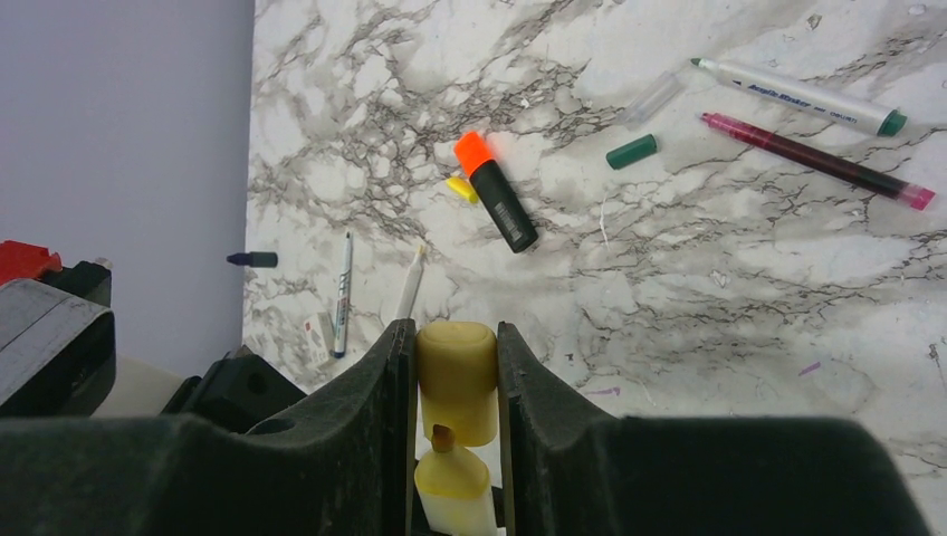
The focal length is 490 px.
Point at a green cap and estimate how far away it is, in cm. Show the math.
Pixel: (639, 150)
Opposite edges: (608, 163), (656, 142)
Size in pixels = sqrt((656 - 608)**2 + (163 - 142)**2) = 52 px
Actual size ~ 3.2 cm
Depth = focal length * actual size / size in pixels = 490 * 3.2 / 52 = 30.2 cm
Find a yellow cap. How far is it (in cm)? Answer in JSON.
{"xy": [458, 184], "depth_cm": 40.5}
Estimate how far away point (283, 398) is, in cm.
16.9
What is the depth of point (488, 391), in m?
0.137
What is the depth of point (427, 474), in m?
0.144
